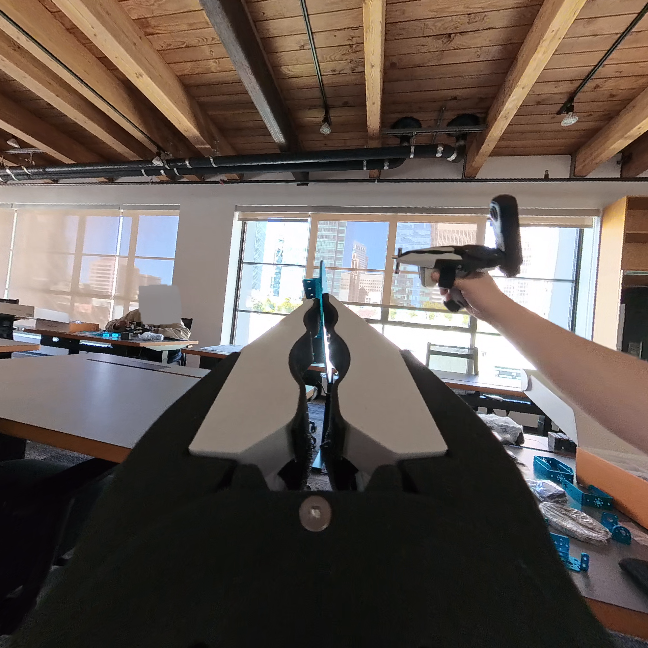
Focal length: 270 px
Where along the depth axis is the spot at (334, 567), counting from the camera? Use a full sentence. From the lens, the spot at (334, 567) is about 0.044 m away.
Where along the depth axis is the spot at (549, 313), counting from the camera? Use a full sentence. From the lens, the spot at (549, 313) is about 3.661 m away.
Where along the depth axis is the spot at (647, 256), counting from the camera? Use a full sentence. From the lens, the spot at (647, 256) is about 3.152 m away.
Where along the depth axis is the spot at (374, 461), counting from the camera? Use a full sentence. From the lens, the spot at (374, 461) is about 0.067 m away.
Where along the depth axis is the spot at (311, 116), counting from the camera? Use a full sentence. From the lens, the spot at (311, 116) is about 3.166 m away.
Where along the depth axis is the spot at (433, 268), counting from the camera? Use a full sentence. From the lens, the spot at (433, 268) is about 0.442 m away.
